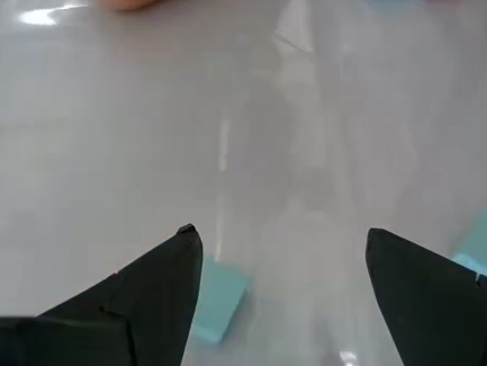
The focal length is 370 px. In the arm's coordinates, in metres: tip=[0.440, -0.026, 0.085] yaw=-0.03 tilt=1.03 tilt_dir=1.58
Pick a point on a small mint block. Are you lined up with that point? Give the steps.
Small mint block: pixel (217, 303)
Where the gripper would land if lowered straight down: (286, 314)
Gap right in the image ≈ -0.028 m
Gap up in the image ≈ 0.001 m
Image right, in the arm's axes = (cos(yaw), sin(yaw)) = (cos(-0.03), sin(-0.03)) = (1.000, -0.030)
Image up, in the arm's axes = (-sin(yaw), cos(yaw)) = (0.030, 1.000)
Move = gap right × image right + gap up × image up = -0.028 × (1.000, -0.030) + 0.001 × (0.030, 1.000) = (-0.028, 0.002) m
Goal = tip + move = (0.440, -0.026) + (-0.028, 0.002) = (0.412, -0.024) m
Distance to move = √((-0.028)² + 0.002²) = 0.028 m
Lined up (within 0.02 m)? 0.028 ≥ 0.02, so no
